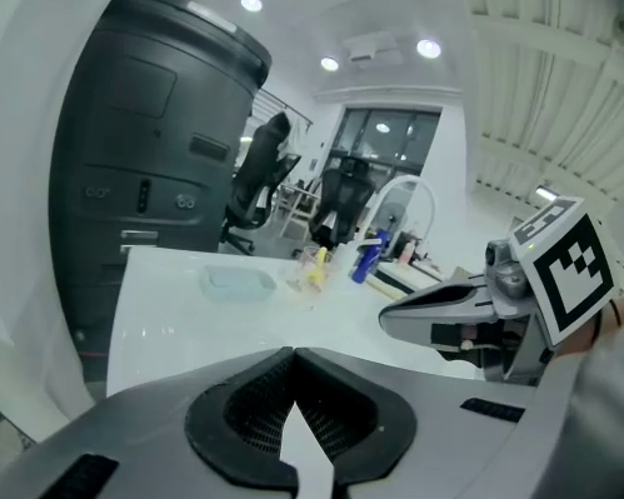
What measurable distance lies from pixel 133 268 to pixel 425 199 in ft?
17.228

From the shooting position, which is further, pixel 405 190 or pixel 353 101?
pixel 353 101

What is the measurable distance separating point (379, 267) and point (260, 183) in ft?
3.167

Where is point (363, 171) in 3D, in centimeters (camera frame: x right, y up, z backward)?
(46.1, 68.4, -160.1)

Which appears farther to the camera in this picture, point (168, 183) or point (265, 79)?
point (265, 79)

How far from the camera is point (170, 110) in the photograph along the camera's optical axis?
313 millimetres

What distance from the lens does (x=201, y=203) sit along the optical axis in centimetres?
49.2

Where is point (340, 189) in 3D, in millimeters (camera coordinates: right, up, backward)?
(264, 541, -1670)

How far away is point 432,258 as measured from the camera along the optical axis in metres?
4.134

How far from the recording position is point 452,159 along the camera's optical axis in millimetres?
3859

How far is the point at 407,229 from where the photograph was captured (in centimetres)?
453.1

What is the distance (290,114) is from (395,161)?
4.961 m

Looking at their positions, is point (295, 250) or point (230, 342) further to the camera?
point (295, 250)

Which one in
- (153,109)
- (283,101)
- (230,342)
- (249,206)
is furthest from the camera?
(283,101)

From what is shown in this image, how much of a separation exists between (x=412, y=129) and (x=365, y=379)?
644.7cm

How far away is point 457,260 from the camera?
3.791 meters

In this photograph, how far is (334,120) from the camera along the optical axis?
5.960 m

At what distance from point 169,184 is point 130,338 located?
417mm

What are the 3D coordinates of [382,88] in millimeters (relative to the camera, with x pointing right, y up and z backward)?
(2153, 4692, -4465)

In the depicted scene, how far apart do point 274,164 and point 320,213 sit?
29.26 inches

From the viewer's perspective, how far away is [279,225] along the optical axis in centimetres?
300.5

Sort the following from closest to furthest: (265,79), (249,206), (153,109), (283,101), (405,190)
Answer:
(153,109)
(265,79)
(249,206)
(405,190)
(283,101)

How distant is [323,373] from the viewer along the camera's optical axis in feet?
0.254
